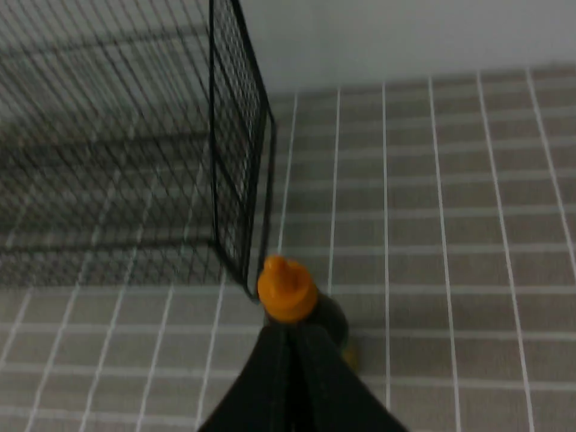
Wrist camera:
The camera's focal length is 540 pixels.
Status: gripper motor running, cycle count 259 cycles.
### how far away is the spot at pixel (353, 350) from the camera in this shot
41.8 centimetres

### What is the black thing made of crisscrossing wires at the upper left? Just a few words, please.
A wire mesh basket or rack

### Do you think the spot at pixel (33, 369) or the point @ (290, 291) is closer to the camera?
the point @ (290, 291)

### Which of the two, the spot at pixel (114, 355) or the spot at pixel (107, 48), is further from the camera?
the spot at pixel (107, 48)

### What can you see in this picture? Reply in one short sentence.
There is a black wire mesh basket, a dark object with an orange top, a dark gripper and a tiled surface.

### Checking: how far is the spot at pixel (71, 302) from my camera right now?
49.6 centimetres

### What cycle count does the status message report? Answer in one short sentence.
The reported count is 259 cycles.

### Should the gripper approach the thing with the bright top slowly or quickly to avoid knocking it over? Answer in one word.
Slowly

